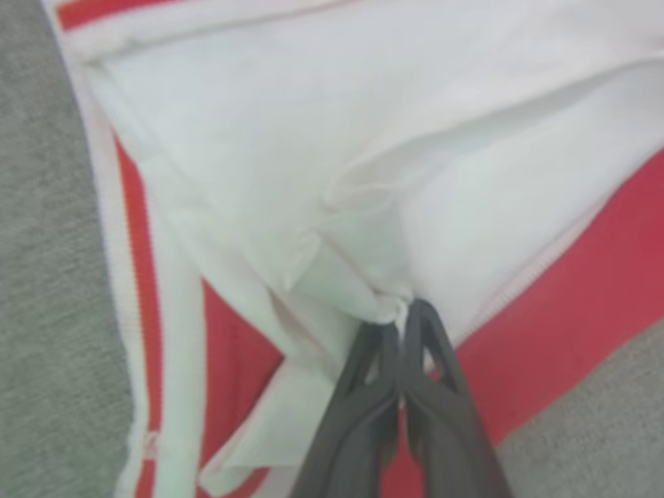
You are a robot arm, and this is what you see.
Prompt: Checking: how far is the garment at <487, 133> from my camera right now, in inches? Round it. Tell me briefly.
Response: Around 4 inches.

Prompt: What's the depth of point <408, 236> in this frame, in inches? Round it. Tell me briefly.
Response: I'd estimate 4 inches.

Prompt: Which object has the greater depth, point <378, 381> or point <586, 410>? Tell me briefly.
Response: Point <586, 410> is the more distant one.

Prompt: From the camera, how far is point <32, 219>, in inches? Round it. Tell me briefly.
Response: Close to 4 inches.

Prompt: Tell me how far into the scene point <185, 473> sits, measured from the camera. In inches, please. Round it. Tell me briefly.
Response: 4 inches.

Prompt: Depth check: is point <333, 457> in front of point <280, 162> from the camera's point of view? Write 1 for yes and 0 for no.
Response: 1

